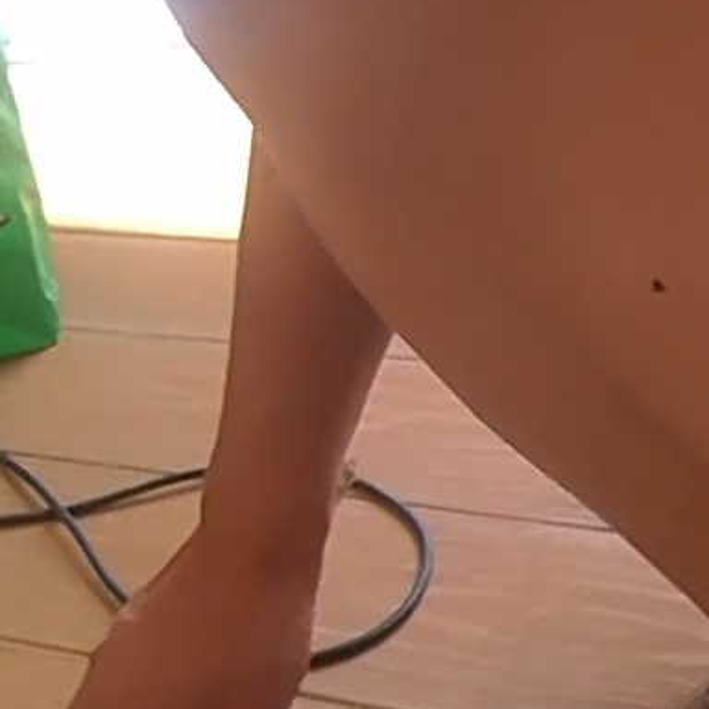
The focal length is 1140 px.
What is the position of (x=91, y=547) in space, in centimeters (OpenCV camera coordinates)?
(-15.7, 11.6, 66.8)

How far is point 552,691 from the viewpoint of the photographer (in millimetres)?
557

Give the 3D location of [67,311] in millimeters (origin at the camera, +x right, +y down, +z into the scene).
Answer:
(-223, -32, 880)

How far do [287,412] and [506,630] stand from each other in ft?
0.67

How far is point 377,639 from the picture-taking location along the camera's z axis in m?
0.59

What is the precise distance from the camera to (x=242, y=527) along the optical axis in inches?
17.86

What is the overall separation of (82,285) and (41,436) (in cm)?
18.6

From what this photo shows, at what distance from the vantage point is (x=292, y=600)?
440 millimetres

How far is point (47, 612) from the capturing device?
630 millimetres

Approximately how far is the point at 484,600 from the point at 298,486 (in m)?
0.20

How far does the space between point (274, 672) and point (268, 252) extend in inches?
6.48

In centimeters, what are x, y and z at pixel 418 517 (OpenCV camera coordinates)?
(3.6, 9.5, 65.8)

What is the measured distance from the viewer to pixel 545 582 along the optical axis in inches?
23.90

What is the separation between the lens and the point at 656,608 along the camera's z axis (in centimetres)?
59.4

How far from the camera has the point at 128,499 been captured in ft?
2.29

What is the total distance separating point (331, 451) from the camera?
0.46 m

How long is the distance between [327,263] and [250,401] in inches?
2.52

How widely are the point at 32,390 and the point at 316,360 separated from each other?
1.383ft
